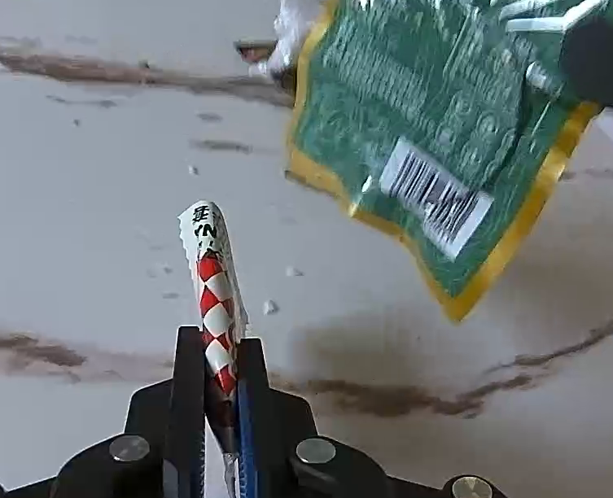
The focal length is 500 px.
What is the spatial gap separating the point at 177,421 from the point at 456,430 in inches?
6.47

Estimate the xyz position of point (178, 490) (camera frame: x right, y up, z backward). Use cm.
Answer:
(-1.9, -3.8, -7.3)

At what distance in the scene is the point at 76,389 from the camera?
0.172 meters

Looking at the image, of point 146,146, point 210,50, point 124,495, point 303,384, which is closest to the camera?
point 124,495

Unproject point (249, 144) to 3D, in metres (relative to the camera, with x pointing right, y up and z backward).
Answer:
(-0.031, 0.059, -0.286)

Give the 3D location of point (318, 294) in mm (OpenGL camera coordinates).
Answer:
(6, -21, -237)

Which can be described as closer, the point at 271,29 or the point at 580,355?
the point at 580,355

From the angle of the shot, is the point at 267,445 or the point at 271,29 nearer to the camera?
the point at 267,445

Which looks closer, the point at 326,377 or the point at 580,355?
the point at 326,377

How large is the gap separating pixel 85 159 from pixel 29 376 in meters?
0.120

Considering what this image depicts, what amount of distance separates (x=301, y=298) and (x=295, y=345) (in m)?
0.024

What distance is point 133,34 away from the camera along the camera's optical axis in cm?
32.8

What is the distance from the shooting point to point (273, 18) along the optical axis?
0.398m

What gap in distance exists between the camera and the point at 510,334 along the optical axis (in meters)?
0.260

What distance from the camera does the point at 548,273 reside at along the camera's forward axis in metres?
0.302

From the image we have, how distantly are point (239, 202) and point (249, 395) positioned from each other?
0.165 m

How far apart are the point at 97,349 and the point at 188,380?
9.9cm

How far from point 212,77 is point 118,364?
20.6 centimetres

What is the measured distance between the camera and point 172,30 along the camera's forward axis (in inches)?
13.61

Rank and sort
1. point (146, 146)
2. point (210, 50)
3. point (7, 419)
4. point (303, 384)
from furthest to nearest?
point (210, 50)
point (146, 146)
point (303, 384)
point (7, 419)

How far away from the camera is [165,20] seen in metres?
0.352

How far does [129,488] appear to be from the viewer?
73 millimetres

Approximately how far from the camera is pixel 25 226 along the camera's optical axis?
0.673 ft
